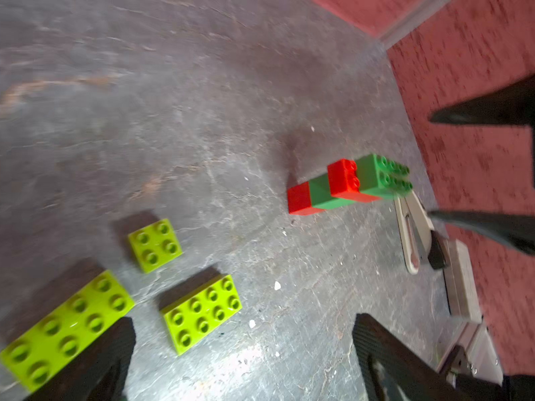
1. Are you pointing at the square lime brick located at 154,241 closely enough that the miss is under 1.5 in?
No.
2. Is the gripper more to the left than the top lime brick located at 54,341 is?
No.
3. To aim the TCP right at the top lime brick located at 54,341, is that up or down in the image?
Down.
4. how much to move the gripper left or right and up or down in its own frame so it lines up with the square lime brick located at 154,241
Left: 2.8 in; down: 0.8 in.
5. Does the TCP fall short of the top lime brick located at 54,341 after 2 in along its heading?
No.
